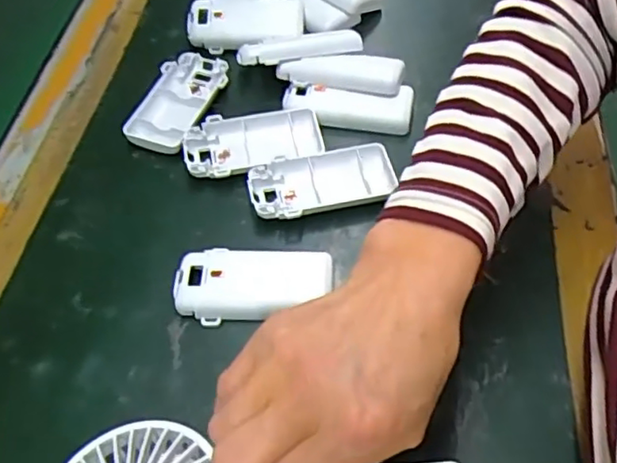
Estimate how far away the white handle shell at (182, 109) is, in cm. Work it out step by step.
Edge pixels: (206, 57), (141, 147)
Actual size ≈ 8.4 cm
Size in the image = sqrt((206 - 141)^2 + (147 - 57)^2) = 111 px
Focal length ≈ 620 px
Depth = focal length * actual size / size in the image = 620 * 8.4 / 111 = 46.9 cm
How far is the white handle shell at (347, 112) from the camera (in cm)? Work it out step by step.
Edge pixels: (282, 106), (413, 107)
Actual size ≈ 9.6 cm
Size in the image = sqrt((413 - 282)^2 + (107 - 106)^2) = 131 px
Depth = focal length * actual size / size in the image = 620 * 9.6 / 131 = 45.4 cm
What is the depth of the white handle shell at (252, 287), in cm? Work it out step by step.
Edge pixels: (172, 287), (332, 287)
Actual size ≈ 9.6 cm
Size in the image = 332 - 172 = 160 px
Depth = focal length * actual size / size in the image = 620 * 9.6 / 160 = 37.2 cm
